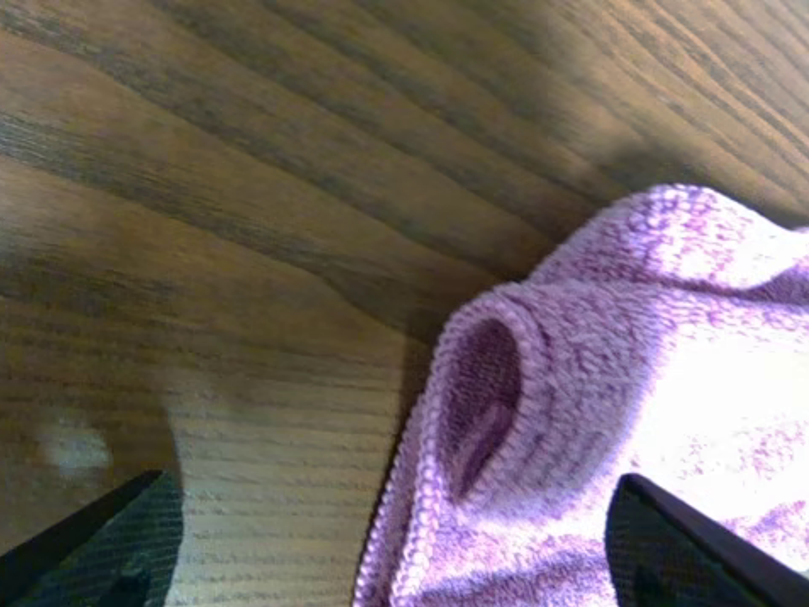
**What do the fingertips have to move, sideways, up/down and forward/back, to reach the cloth at pixel (699, 356) (inches)?**
Estimate: 2.9 in to the right, 0.2 in up and 1.5 in forward.

